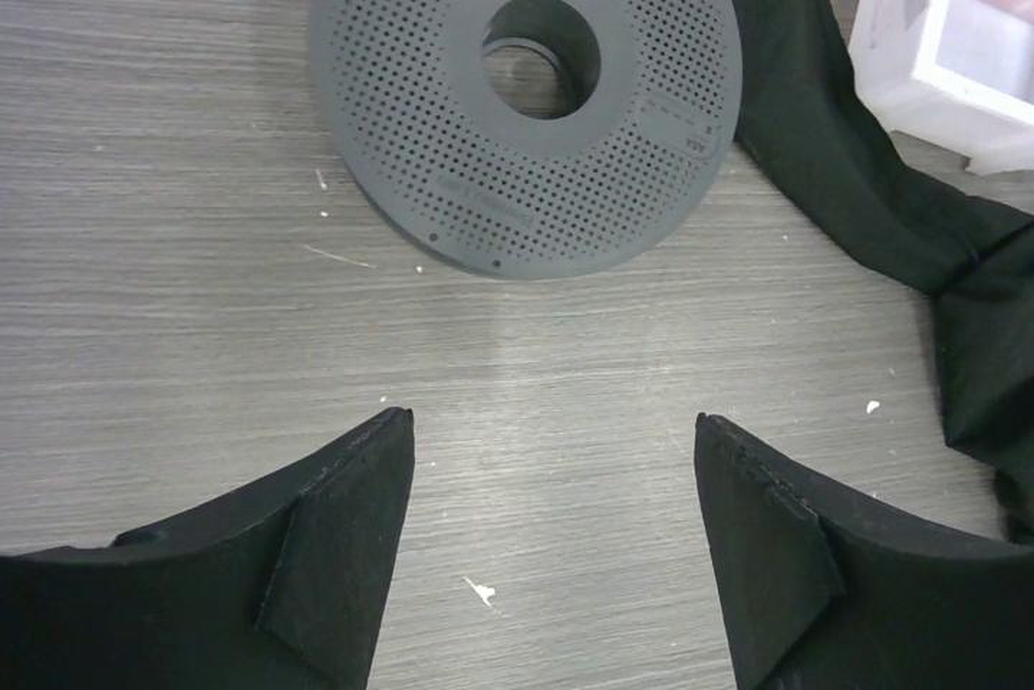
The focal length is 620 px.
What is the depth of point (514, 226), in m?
0.28
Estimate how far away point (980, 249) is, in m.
0.38
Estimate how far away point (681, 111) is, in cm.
29.6
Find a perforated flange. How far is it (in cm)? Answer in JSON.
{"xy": [530, 197], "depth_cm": 28.1}
